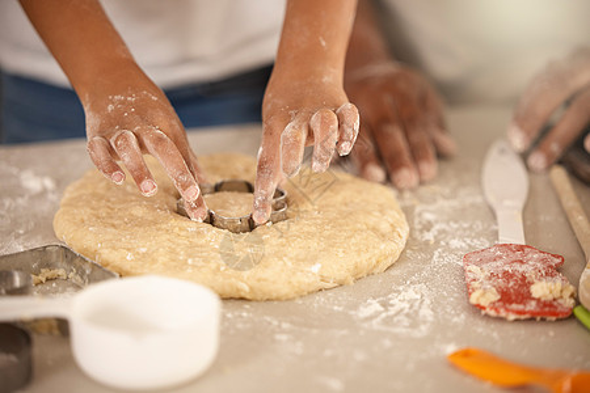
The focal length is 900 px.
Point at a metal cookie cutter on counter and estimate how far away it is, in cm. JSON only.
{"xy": [240, 220], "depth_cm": 63.6}
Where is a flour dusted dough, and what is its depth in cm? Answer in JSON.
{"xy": [232, 261], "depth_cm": 59.5}
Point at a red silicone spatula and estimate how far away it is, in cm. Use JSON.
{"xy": [511, 258], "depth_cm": 62.5}
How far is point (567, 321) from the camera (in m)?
0.576
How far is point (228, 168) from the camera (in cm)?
74.7
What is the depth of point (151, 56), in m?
0.895
